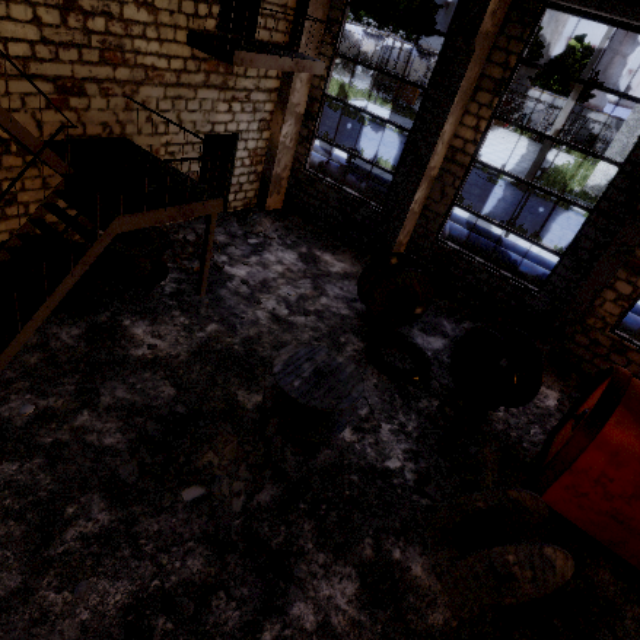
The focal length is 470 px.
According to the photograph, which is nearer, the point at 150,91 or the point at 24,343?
the point at 24,343

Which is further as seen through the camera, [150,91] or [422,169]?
[422,169]

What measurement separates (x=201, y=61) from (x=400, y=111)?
99.0 feet

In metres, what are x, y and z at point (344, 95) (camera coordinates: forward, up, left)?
(36.80, 17.16, -1.81)

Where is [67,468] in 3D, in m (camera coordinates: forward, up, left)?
(5.88, -1.94, 3.30)

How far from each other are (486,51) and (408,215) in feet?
11.9

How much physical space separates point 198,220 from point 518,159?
3008cm

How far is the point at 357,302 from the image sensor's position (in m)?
11.4

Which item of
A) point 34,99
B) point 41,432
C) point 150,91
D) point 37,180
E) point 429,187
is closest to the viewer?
point 41,432

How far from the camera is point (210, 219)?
8.83 metres

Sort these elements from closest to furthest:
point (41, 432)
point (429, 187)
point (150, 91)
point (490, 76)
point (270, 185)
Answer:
point (41, 432), point (150, 91), point (490, 76), point (429, 187), point (270, 185)

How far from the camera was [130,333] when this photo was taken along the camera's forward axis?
8.29m

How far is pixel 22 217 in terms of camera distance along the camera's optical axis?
29.3 ft

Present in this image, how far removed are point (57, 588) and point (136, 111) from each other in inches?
344

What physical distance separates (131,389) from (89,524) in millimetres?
2232

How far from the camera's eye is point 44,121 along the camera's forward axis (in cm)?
838

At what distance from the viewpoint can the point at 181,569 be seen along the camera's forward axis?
207 inches

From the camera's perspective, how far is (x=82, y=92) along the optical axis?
8648mm

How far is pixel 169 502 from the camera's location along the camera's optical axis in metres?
5.85

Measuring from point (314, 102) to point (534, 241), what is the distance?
270 inches

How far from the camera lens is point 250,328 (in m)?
9.37

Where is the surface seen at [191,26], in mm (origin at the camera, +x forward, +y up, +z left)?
(9737, 5959, 2642)

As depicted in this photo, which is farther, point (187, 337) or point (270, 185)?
point (270, 185)
